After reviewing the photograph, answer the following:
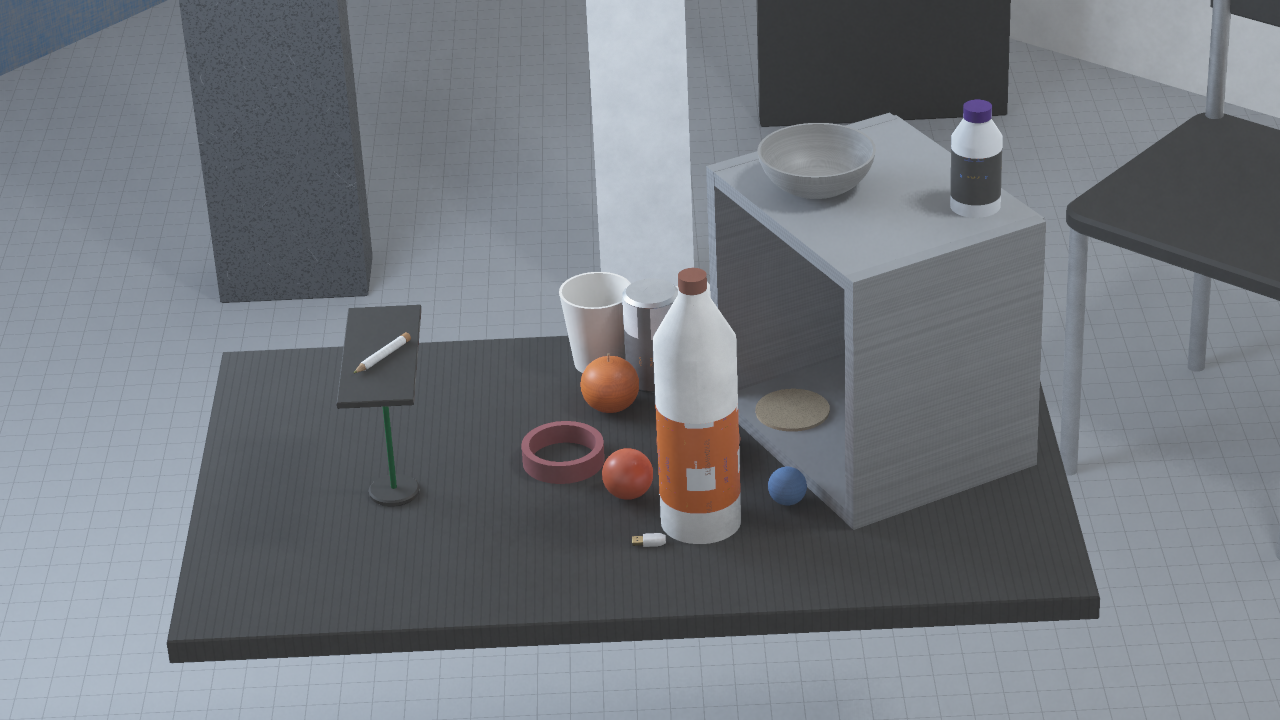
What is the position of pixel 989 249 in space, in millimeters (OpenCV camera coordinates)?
(369, -117, 2991)

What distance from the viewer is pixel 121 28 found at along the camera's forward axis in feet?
19.520

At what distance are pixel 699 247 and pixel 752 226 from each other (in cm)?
184.9

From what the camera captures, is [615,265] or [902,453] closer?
[902,453]

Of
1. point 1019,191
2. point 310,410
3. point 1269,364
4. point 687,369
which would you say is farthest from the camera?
point 1019,191

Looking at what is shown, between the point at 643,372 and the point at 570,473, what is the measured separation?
201 millimetres

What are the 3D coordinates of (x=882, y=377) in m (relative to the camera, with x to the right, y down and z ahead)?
(0.257, 0.019, 3.000)

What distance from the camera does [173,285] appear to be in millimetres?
5010

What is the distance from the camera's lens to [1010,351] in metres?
3.074

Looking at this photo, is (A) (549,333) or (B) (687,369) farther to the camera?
(A) (549,333)

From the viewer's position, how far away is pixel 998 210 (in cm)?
303.7

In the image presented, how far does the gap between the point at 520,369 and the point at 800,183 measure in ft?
1.702

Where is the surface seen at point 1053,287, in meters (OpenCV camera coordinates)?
(0.712, -0.125, 4.879)

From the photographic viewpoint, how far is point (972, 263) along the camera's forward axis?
9.804 ft

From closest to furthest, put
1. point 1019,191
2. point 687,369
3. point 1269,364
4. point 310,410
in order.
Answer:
point 687,369
point 310,410
point 1269,364
point 1019,191

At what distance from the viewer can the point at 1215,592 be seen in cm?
411.6

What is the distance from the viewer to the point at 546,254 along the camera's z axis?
505.0 cm

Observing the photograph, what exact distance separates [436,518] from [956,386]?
0.590m

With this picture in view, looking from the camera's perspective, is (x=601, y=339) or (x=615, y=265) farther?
(x=615, y=265)

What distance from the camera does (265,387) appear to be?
11.096ft

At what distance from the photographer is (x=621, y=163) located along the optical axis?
4.694 metres

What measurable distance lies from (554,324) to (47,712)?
122.9 centimetres

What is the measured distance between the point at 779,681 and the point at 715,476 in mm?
1013
